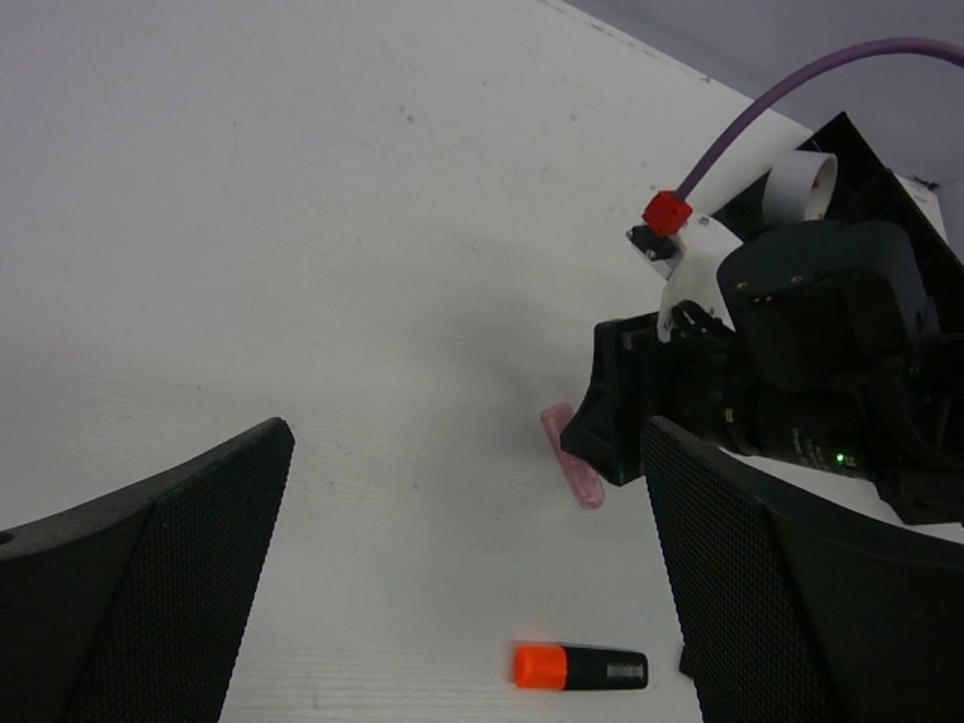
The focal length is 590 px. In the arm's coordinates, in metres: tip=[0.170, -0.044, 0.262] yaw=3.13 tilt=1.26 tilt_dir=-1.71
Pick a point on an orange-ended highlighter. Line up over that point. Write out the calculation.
Orange-ended highlighter: pixel (544, 666)
Where the gripper would land: (314, 550)
Gap right in the picture ≈ 0.153 m
Gap up in the picture ≈ -0.068 m
Picture right, in the arm's axes = (cos(yaw), sin(yaw)) = (cos(3.13), sin(3.13)) = (-1.000, 0.012)
Picture up, in the arm's axes = (-sin(yaw), cos(yaw)) = (-0.012, -1.000)
Move = gap right × picture right + gap up × picture up = 0.153 × (-1.000, 0.012) + (-0.068) × (-0.012, -1.000) = (-0.152, 0.070) m
Target = tip + move = (0.170, -0.044) + (-0.152, 0.070) = (0.018, 0.026) m
Length of the move = √((-0.152)² + 0.070²) = 0.167 m
Lined up to begin with (within 0.02 m)? 0.167 ≥ 0.02, so no
